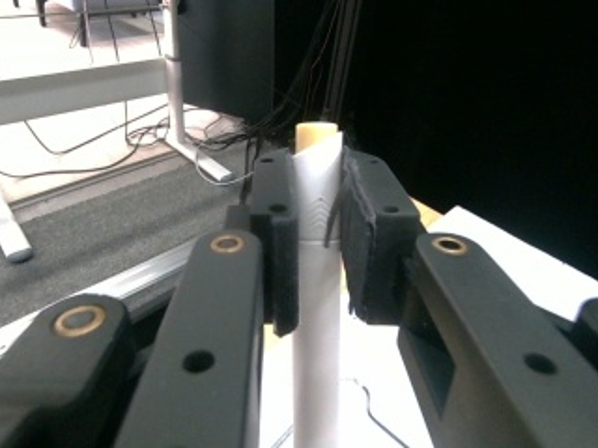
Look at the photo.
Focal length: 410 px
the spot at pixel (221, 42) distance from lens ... 1629 mm
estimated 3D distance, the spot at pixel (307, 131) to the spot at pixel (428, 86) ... 1245 mm
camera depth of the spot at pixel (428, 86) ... 1233 mm
